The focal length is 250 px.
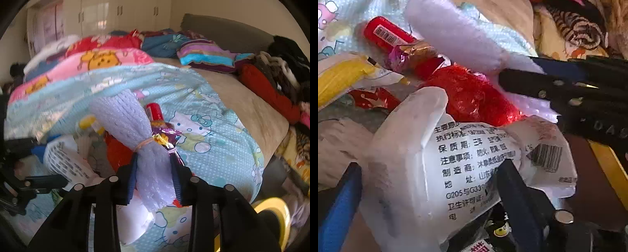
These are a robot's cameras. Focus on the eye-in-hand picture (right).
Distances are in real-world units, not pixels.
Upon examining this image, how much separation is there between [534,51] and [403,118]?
0.412 meters

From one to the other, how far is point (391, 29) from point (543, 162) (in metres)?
0.203

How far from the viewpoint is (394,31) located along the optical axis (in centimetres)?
24.9

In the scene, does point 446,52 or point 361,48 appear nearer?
point 446,52

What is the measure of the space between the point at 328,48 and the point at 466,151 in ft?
0.666

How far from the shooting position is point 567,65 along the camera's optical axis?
197 millimetres

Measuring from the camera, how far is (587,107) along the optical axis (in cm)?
12.7

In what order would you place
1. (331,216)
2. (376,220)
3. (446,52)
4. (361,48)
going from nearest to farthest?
1. (331,216)
2. (376,220)
3. (446,52)
4. (361,48)

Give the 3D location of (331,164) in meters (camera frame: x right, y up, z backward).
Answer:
(-0.082, -0.024, -0.130)

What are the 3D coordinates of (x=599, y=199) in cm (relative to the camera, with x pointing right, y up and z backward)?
(14.9, -8.5, -25.7)

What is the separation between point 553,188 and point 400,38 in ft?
0.672

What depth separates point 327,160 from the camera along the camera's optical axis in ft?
0.429

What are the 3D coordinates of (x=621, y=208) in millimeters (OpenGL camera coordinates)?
(168, -93, -236)

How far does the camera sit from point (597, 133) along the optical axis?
126 millimetres

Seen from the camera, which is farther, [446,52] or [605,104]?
[446,52]

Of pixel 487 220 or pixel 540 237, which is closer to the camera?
pixel 540 237

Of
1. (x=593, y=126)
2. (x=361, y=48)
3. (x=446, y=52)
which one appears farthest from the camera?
(x=361, y=48)

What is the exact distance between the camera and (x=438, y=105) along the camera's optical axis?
10.5 centimetres

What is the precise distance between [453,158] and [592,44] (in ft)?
3.241

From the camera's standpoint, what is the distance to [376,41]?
0.806 feet

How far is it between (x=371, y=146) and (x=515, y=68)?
0.128 m

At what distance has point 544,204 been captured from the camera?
0.289 feet

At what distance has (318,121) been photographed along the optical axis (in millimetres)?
163
